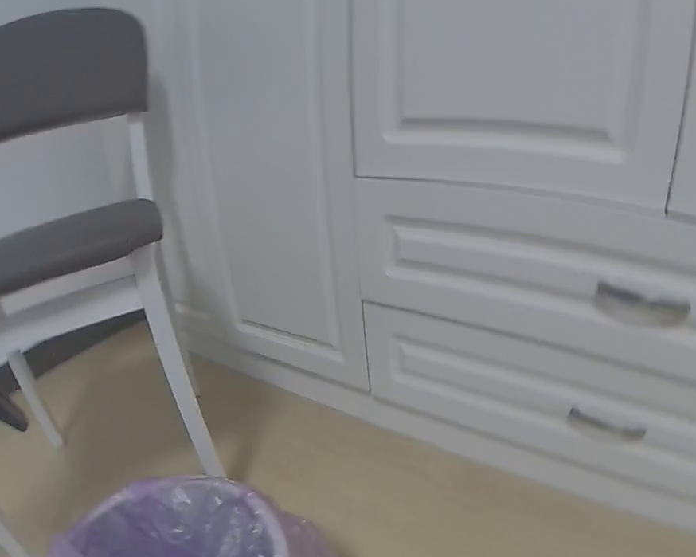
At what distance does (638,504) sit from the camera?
0.447 metres

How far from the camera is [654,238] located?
365 millimetres

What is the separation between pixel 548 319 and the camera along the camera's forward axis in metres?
0.470

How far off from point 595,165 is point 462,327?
277mm

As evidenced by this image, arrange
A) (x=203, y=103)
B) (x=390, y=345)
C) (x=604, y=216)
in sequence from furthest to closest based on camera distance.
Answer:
(x=203, y=103) > (x=390, y=345) > (x=604, y=216)

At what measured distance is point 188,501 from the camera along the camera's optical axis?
13.80 inches

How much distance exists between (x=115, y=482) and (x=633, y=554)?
89.2cm

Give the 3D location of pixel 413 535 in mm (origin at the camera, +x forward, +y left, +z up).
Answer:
(508, -79, -361)

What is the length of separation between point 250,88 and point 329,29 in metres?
0.177

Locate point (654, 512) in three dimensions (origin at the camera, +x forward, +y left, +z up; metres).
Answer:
(0.431, -0.450, -0.336)

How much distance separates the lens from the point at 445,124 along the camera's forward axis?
497mm

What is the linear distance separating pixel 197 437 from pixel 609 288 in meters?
0.573

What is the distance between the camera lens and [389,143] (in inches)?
21.75

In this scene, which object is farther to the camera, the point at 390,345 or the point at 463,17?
the point at 390,345

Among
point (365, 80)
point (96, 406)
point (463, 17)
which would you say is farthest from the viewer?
point (96, 406)

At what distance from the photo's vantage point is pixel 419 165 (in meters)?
0.533

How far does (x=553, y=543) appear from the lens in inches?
17.61

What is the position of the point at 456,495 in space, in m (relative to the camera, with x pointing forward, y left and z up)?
(0.568, -0.159, -0.334)

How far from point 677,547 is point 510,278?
1.566ft

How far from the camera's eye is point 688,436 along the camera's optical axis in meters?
0.376

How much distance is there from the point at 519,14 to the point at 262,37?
39.0 centimetres

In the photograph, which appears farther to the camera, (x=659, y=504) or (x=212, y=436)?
(x=212, y=436)

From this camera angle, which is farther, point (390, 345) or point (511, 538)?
point (390, 345)
